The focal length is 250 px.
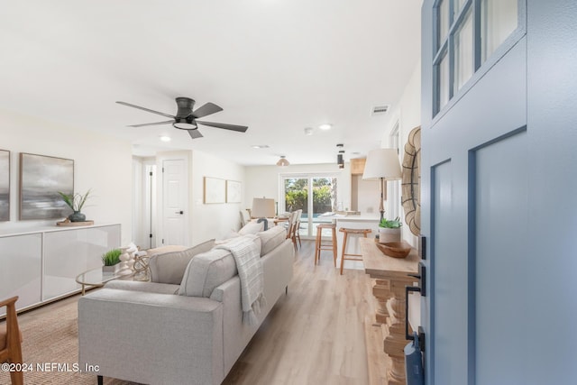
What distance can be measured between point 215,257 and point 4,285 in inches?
99.7

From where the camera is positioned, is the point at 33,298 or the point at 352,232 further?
the point at 352,232

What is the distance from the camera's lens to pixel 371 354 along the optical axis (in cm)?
198

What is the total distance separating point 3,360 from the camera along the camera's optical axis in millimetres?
1457

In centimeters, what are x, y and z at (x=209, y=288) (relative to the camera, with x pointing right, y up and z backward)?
(-50, -61, -159)

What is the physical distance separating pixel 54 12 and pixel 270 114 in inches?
76.7

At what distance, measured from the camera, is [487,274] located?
1.60 feet

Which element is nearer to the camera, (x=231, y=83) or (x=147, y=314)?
(x=147, y=314)

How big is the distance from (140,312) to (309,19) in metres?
1.99

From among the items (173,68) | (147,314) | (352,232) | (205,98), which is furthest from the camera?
(352,232)

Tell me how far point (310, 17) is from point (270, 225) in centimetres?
478

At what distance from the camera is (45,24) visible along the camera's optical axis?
1.50 m

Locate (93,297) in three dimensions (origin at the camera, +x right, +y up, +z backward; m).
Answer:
(-1.22, -0.66, -1.58)

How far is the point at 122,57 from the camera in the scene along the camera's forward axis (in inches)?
71.6

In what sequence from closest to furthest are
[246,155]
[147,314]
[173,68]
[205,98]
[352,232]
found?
[147,314]
[173,68]
[205,98]
[352,232]
[246,155]

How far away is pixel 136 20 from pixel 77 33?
45 centimetres

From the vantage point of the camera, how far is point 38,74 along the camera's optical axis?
2062 millimetres

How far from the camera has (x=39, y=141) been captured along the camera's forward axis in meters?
3.11

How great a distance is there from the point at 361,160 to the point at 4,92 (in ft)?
19.7

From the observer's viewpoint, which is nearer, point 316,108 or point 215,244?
point 215,244

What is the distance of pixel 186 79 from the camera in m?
2.16

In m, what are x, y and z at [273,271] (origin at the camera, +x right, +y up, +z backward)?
(-0.15, -0.79, -2.53)

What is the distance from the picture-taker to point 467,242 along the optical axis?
0.55 m
